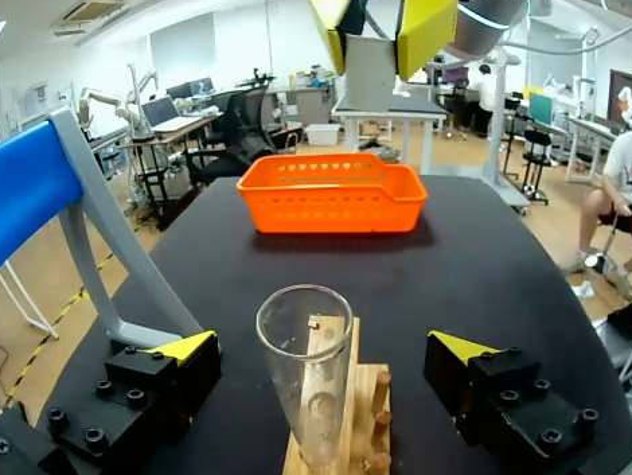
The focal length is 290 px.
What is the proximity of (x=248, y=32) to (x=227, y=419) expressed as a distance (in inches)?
225.02

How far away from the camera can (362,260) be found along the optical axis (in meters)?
0.400

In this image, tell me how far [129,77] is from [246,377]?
21.192ft

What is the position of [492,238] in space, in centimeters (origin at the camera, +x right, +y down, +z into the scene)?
(29.7, 0.4, 41.6)

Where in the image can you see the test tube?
[307,368]

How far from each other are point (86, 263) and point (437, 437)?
368mm

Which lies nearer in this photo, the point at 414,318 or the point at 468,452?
the point at 468,452

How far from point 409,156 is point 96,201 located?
3288 millimetres

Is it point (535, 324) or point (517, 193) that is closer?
point (535, 324)

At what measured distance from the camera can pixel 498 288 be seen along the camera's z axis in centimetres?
32.3

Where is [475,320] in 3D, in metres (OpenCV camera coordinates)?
(0.186, 0.099, 0.287)

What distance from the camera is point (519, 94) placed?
351.5cm

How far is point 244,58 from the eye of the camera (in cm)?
447.2

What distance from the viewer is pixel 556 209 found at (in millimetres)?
1930

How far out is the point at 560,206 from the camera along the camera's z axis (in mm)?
1977

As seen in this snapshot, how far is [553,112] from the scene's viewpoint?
1575mm

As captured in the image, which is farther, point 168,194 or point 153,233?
point 168,194

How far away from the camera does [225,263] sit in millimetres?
414
